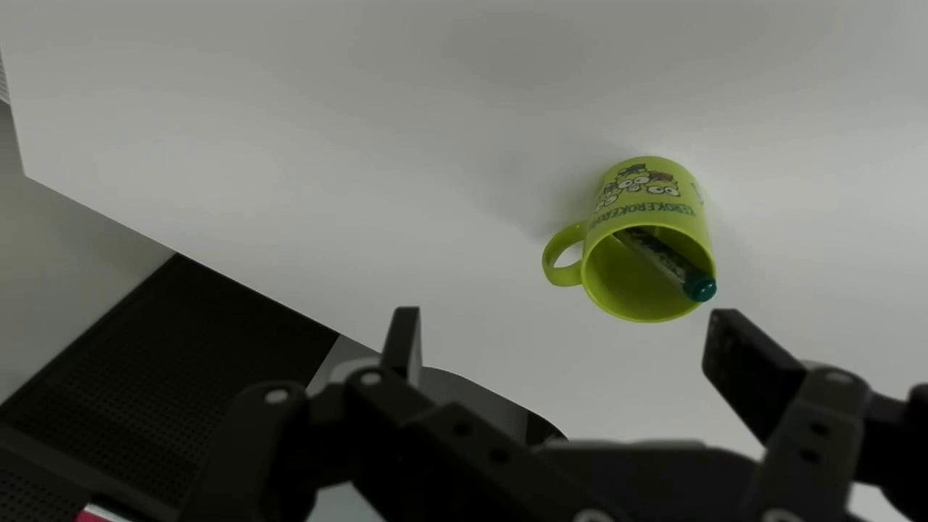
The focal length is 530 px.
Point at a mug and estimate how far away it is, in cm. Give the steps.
Location: (645, 191)
Edges: (605, 311), (681, 166)
Size in pixels = sqrt((681 - 605)^2 + (311 - 166)^2) = 164 px
Physical size ≈ 12.0 cm
Depth = focal length * physical size / size in pixels = 530 * 12.0 / 164 = 38.8 cm
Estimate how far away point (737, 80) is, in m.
0.352
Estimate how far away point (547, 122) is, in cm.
40.3
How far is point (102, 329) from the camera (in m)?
0.856
